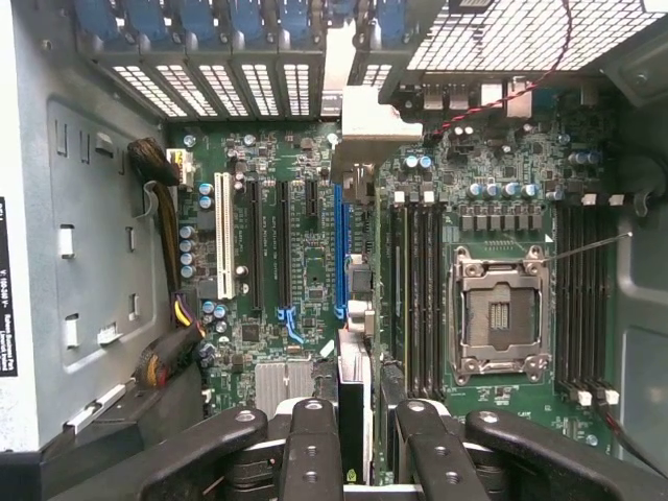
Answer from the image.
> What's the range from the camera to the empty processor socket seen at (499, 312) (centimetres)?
30.1 cm
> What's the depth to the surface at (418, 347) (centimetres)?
29.9 cm
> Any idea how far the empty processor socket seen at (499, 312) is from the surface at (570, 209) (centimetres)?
9.2 cm
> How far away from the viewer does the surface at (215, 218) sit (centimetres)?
28.5 cm
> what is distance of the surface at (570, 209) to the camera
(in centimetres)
29.9 cm
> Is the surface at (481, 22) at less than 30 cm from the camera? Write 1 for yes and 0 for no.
1
